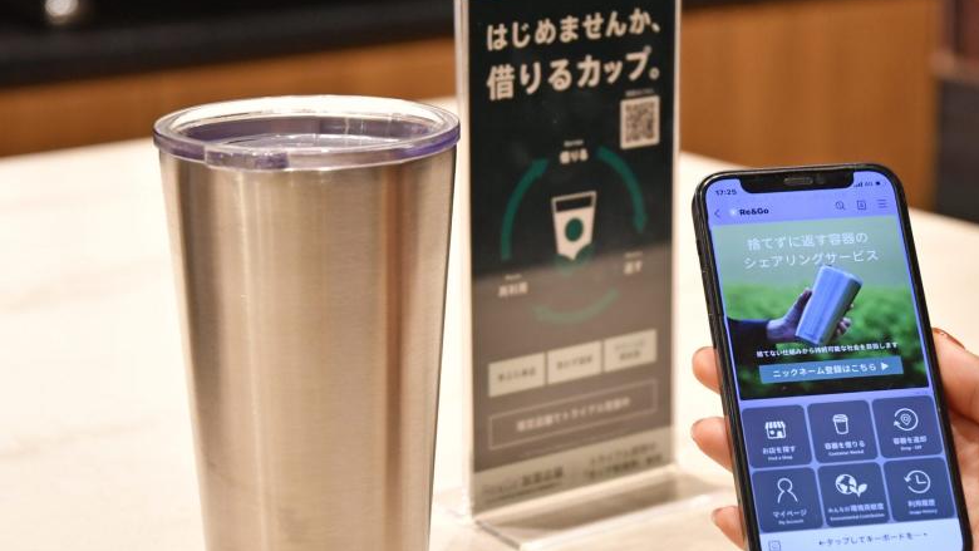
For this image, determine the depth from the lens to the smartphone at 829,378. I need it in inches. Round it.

33

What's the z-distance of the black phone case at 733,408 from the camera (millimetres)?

831

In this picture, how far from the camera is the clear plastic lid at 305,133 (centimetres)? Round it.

82

